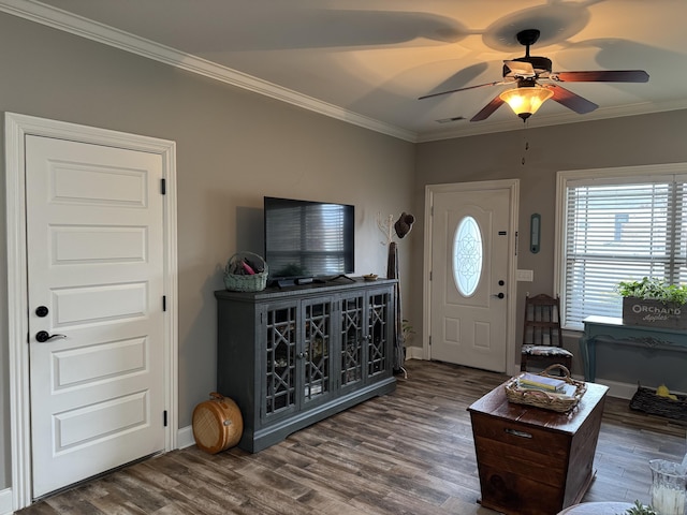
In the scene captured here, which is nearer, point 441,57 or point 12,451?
point 12,451

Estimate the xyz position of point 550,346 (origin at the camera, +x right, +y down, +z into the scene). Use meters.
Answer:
(2.11, 0.91, 4.86)

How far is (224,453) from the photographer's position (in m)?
3.29

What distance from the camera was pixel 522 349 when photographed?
4.75m

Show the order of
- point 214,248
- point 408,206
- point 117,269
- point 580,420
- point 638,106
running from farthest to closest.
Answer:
point 408,206 → point 638,106 → point 214,248 → point 117,269 → point 580,420

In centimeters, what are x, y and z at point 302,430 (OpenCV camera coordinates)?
(-32, 134, 367)

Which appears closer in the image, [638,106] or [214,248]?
[214,248]

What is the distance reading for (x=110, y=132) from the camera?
2.90m

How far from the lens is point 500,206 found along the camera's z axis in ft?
17.2

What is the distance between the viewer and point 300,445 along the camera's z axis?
11.2 ft

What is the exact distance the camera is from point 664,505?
1.51 metres

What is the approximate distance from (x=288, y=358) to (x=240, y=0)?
7.69ft

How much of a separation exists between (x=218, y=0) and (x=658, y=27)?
2.50 meters

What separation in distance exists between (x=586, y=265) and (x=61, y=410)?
15.1 feet

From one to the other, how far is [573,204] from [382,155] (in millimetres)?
2043

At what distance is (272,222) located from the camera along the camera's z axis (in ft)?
12.0

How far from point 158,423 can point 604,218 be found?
4340 millimetres

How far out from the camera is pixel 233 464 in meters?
3.14

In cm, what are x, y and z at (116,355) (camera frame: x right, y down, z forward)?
(-144, 62, 302)

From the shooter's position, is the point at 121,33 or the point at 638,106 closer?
the point at 121,33

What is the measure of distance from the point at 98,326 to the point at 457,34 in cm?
283

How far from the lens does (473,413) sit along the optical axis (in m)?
2.64

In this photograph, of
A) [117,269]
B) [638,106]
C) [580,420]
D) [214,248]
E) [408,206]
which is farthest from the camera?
[408,206]
